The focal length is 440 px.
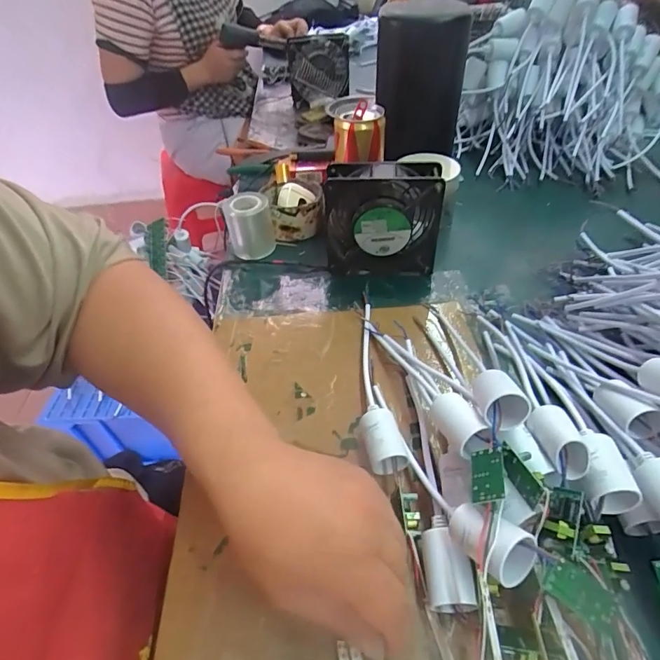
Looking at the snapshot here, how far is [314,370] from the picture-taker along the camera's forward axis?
413 millimetres

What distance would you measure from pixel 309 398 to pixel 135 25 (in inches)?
41.72

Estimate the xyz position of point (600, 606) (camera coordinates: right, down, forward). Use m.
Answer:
(0.142, 0.145, 0.230)

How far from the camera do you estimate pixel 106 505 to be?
12.41 inches

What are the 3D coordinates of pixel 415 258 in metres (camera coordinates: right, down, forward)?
(0.097, -0.080, 0.495)

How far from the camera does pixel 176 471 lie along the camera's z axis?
50.1 cm

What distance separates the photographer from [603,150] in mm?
652

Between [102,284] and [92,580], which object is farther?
[102,284]

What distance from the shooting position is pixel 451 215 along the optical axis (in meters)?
0.59

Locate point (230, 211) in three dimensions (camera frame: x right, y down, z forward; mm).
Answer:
(-114, -136, 503)

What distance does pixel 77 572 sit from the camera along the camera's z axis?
264mm

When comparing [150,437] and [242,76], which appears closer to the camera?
[150,437]

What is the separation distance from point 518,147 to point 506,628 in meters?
0.68

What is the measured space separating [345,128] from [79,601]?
18.11 inches

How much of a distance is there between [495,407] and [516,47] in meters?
0.60

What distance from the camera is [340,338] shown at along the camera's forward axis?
1.443ft

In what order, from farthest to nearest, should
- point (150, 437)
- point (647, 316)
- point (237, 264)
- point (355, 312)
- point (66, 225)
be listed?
point (150, 437)
point (237, 264)
point (355, 312)
point (647, 316)
point (66, 225)

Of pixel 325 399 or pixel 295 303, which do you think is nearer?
pixel 325 399

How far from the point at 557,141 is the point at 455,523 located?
0.65m

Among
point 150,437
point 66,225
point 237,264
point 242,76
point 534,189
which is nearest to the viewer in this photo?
point 66,225

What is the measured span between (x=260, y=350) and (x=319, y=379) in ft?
0.23

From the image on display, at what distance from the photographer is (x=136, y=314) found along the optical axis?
31.8 cm

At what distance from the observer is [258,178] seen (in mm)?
684
